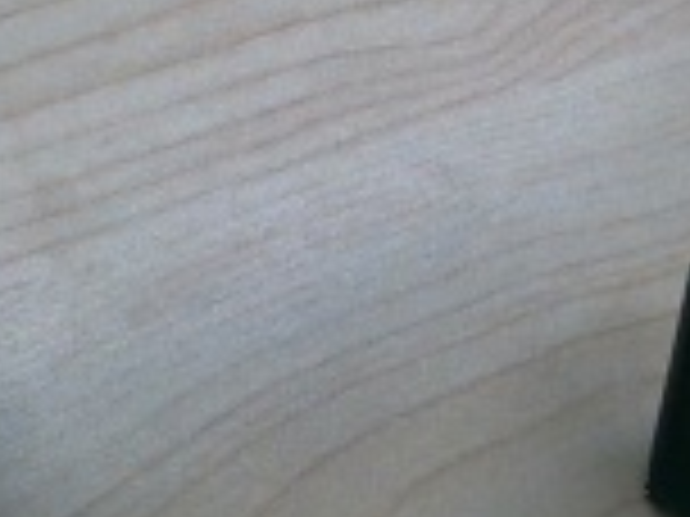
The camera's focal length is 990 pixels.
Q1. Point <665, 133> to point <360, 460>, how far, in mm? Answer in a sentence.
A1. The 3D distance between point <665, 133> and point <360, 460> comes to 62mm.

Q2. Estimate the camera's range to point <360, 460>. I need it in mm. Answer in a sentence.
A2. Looking through the camera, point <360, 460> is about 114mm away.

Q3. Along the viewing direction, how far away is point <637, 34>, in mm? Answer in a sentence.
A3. Judging by eye, point <637, 34> is 146mm from the camera.

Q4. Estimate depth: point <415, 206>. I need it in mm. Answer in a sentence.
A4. Relative to the camera, point <415, 206> sits at a depth of 129mm.

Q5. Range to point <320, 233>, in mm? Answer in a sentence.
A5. Measured from the camera, point <320, 233> is 125mm away.

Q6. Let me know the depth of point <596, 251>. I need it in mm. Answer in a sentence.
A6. Point <596, 251> sits 130mm from the camera.

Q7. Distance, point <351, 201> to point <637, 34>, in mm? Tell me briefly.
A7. Straight-line distance, point <351, 201> to point <637, 34>: 49mm.

